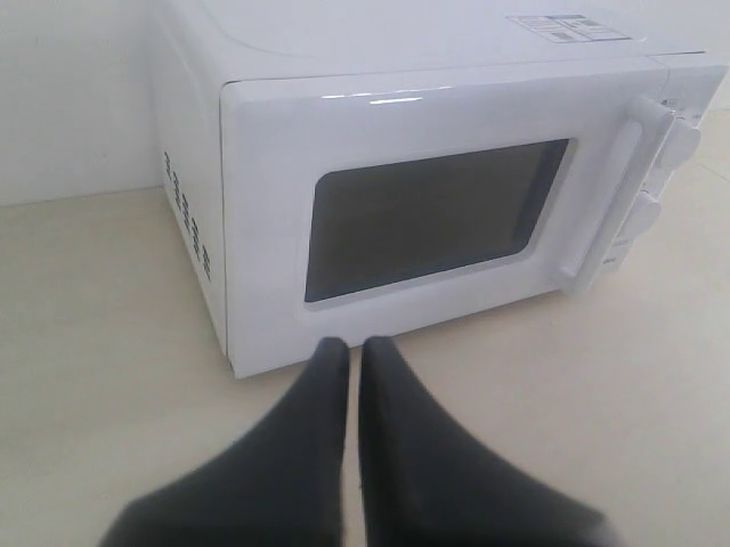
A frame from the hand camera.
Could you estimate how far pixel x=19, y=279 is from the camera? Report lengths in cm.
52.5 cm
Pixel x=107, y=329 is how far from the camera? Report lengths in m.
0.490 m
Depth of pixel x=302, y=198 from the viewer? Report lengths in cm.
36.5 cm
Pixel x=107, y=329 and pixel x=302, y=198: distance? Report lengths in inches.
9.6 in
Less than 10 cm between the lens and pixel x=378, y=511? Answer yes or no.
Yes
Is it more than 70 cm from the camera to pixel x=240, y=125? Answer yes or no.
No
